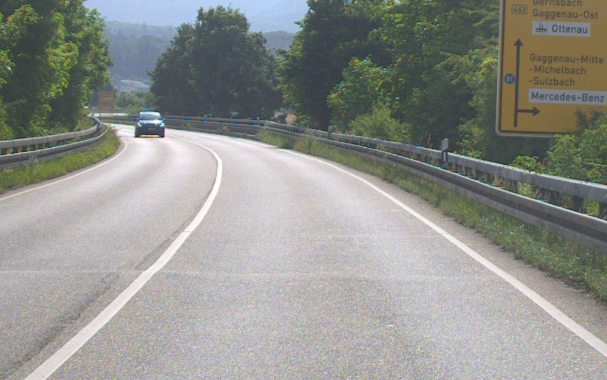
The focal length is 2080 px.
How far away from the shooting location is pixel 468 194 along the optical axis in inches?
1421

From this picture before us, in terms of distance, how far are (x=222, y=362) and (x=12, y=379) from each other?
152 centimetres

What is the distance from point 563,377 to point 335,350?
196cm

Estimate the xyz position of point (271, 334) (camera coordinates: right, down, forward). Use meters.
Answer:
(-0.23, 1.03, 14.93)

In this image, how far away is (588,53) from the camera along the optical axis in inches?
1551

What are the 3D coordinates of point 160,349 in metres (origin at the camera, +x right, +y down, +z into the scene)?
(-0.96, 1.06, 14.01)

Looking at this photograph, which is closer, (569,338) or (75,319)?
(569,338)

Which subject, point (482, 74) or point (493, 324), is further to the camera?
point (482, 74)

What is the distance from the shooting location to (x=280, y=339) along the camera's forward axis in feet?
48.1

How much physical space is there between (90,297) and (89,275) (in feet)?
7.69

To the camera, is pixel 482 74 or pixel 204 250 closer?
pixel 204 250

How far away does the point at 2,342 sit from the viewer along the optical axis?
14526mm

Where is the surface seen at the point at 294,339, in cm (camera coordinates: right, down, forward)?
(-6, 104, 1469)

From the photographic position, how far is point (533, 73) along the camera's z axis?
130 feet

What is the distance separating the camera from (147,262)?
72.7 feet

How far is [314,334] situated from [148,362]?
2075mm

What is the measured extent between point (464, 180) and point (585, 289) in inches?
756

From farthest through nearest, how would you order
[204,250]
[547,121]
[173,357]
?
[547,121] > [204,250] > [173,357]

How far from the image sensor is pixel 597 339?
585 inches

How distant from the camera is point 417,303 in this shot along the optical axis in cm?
1768

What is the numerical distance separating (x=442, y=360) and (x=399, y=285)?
604cm

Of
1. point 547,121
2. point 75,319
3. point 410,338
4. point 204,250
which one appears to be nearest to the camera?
point 410,338

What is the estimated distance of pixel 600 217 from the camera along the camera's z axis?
20.4 meters
